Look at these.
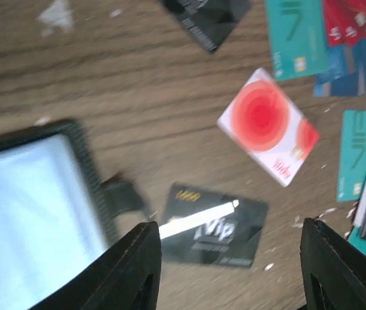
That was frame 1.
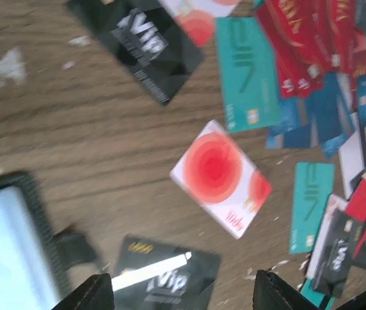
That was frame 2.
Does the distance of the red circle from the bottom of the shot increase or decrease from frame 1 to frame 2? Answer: decrease
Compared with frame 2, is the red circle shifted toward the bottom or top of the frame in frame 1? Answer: top
